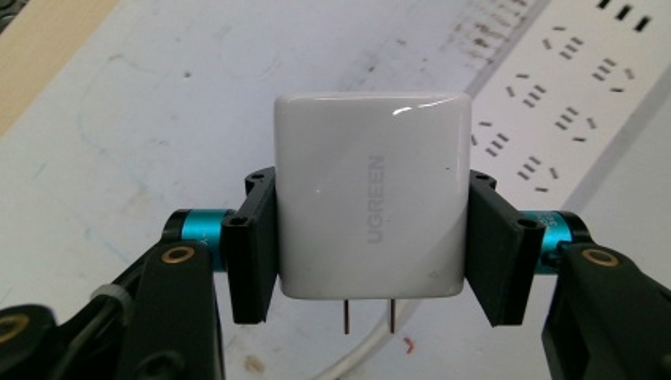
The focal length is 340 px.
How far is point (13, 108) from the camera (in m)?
0.279
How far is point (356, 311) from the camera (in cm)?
24.3
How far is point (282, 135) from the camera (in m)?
0.090
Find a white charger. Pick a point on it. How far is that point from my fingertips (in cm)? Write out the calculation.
Where the fingertips would meet: pixel (366, 196), depth ~ 11.2 cm
White charger: pixel (371, 148), depth ~ 8.9 cm
Ahead = object depth - fingertip depth = 8.9 - 11.2 = -2.3 cm
Right of the fingertips ~ -0.1 cm
Down from the fingertips ~ -1.3 cm
Distance = sqrt(ahead**2 + right**2 + down**2) = sqrt((-2.3)**2 + (-0.1)**2 + (-1.3)**2) = 2.6 cm
